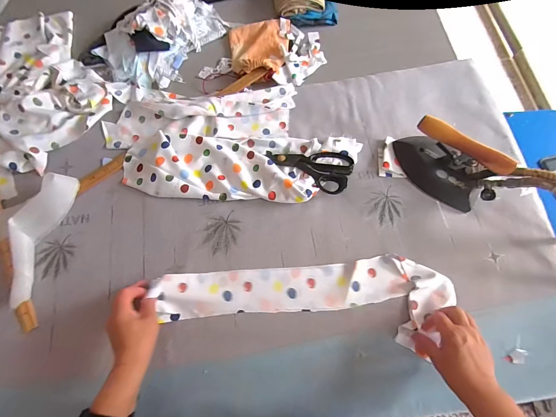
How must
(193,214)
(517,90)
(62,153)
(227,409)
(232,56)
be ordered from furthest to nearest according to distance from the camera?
1. (517,90)
2. (232,56)
3. (62,153)
4. (193,214)
5. (227,409)

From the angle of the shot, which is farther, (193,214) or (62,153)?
(62,153)

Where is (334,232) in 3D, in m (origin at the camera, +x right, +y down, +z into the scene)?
(0.114, 0.048, 0.577)

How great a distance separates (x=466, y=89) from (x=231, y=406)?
2.736 ft

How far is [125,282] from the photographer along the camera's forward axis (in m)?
0.552

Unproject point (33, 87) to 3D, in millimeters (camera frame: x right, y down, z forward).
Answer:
(-602, -298, 704)

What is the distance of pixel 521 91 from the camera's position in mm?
1774

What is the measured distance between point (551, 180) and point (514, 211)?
0.348 feet

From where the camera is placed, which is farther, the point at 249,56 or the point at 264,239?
the point at 249,56

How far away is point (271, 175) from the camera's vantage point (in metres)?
0.582

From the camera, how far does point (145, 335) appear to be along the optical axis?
44.0 centimetres

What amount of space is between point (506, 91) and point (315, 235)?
2063 millimetres

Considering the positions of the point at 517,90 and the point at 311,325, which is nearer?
the point at 311,325

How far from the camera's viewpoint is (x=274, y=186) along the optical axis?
22.77 inches

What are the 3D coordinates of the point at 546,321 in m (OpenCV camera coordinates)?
(0.479, 0.203, 0.512)

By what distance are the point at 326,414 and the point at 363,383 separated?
0.080 m

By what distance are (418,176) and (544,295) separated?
1.013ft

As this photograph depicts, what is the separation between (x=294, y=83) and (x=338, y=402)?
26.49 inches

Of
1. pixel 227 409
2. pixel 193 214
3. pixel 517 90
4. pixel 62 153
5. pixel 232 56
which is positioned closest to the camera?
pixel 227 409

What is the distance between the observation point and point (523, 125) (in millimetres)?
833

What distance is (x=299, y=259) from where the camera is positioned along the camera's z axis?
56.3 centimetres

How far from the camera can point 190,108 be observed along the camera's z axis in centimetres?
64.7

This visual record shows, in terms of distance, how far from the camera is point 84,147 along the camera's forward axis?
661mm
